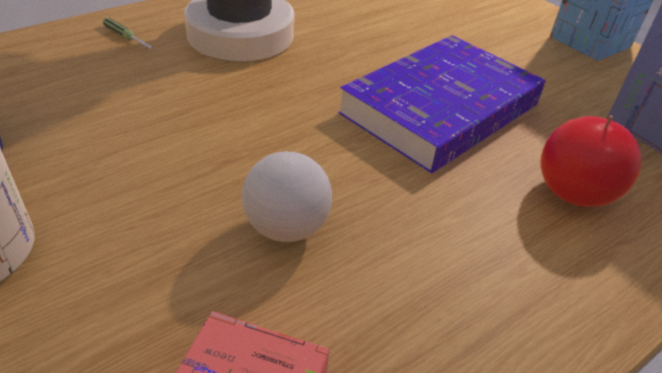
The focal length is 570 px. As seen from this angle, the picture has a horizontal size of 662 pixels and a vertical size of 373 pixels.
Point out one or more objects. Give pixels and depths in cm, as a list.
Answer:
- book (439,101): 54.1 cm
- ball (287,196): 38.9 cm
- screwdriver (122,31): 64.4 cm

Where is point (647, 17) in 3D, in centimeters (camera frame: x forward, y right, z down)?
(244.5, 133.0, -70.9)

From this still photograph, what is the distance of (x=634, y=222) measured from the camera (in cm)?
47.6

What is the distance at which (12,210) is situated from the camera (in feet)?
1.233

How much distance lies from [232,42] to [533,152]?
0.324 meters

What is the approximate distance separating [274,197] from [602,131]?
26.2cm

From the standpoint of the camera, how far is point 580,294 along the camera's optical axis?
41.4 centimetres

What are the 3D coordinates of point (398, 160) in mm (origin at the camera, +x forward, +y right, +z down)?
(517, 61, -23)

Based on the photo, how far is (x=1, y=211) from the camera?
1.194ft

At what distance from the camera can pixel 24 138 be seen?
0.506 m

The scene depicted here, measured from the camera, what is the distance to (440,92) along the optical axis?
0.552 m

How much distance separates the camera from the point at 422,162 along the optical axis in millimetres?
512

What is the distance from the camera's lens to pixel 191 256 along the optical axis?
0.417 meters
